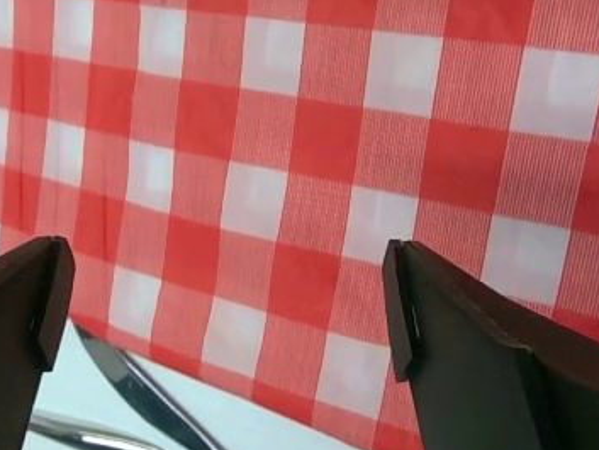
How far does the TCP still need to travel forward to reach the level of the knife at pixel (121,369)? Give it in m.
~0.068 m.
For the next grasp on the knife at pixel (121,369), shift left or shift right?
Left.
